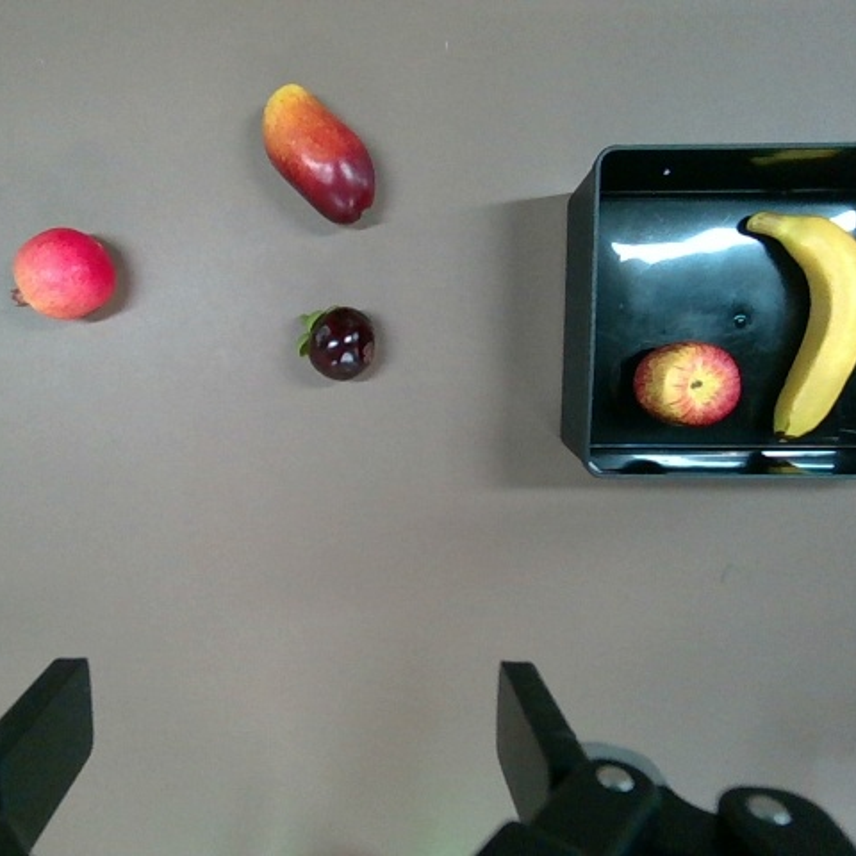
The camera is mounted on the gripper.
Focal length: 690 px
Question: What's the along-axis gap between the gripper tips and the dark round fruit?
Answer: 0.414 meters

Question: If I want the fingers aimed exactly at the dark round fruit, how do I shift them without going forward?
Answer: 0.010 meters right, 0.102 meters up

